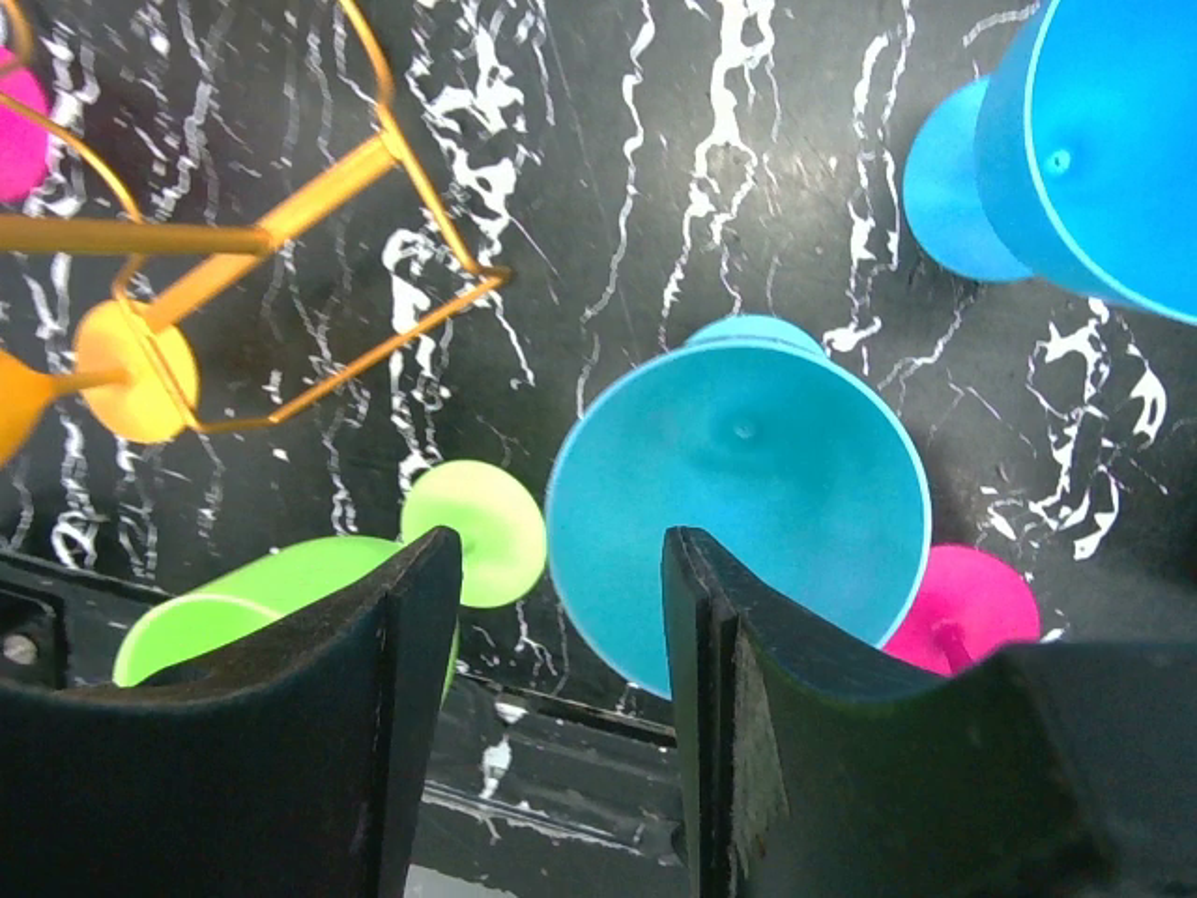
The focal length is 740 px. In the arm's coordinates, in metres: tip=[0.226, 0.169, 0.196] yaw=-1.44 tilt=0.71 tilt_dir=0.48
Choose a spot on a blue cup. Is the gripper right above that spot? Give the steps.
Blue cup: at (1061, 148)
Where the gripper would land: (597, 499)
Gap right in the image ≈ 0.119 m
Gap up in the image ≈ 0.093 m
Image right, in the arm's axes = (cos(yaw), sin(yaw)) = (cos(-1.44), sin(-1.44)) = (0.130, -0.991)
Image up, in the arm's axes = (-sin(yaw), cos(yaw)) = (0.991, 0.130)
Move = gap right * image right + gap up * image up = 0.119 * (0.130, -0.991) + 0.093 * (0.991, 0.130) = (0.108, -0.106) m
New position = tip + move = (0.226, 0.169) + (0.108, -0.106) = (0.334, 0.063) m
Distance to move = sqrt(0.108^2 + (-0.106)^2) = 0.151 m
Lined up (within 0.02 m)? 0.151 >= 0.02, so no
